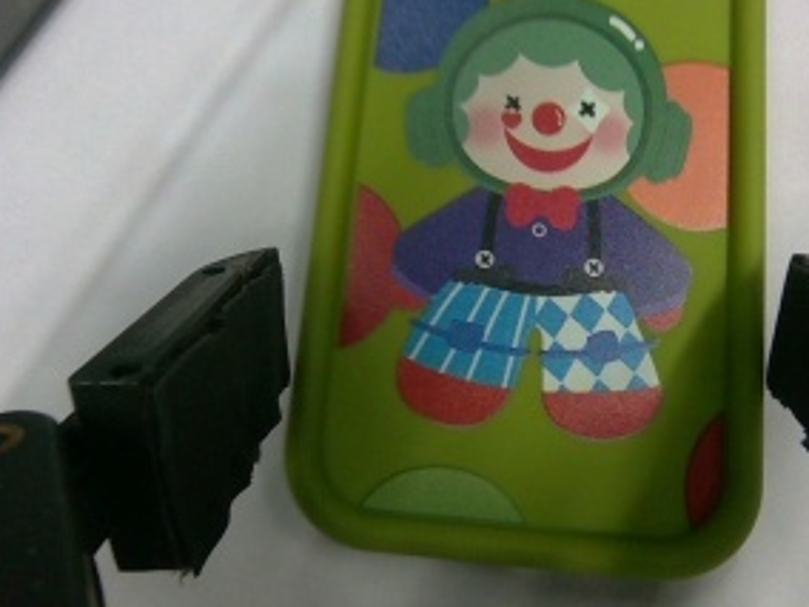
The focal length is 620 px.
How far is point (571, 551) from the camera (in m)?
0.087
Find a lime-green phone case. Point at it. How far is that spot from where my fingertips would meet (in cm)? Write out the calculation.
Where the fingertips would meet: at (529, 301), depth ≈ 11.2 cm
Lime-green phone case: at (525, 423), depth ≈ 8.7 cm
Forward = object depth - fingertip depth = 8.7 - 11.2 = -2.5 cm
Right of the fingertips ≈ -0.3 cm
Down from the fingertips ≈ 1.6 cm
Total distance = √(forward² + right² + down²) = √((-2.5)² + (-0.3)² + 1.6²) = 3.0 cm
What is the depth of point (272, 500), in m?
0.107
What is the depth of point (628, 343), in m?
0.097
